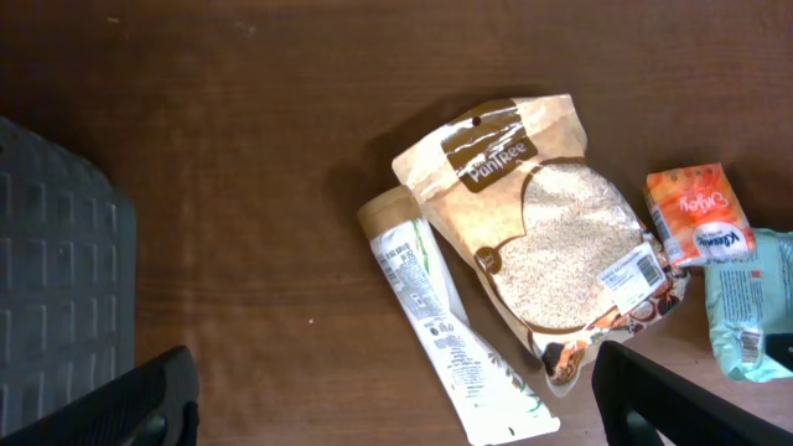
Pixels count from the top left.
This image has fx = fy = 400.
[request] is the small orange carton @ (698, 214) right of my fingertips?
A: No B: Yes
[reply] B
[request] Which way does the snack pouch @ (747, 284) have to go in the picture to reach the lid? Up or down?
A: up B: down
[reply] A
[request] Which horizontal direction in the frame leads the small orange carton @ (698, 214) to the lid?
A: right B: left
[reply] B
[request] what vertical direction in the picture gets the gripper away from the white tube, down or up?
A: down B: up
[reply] B
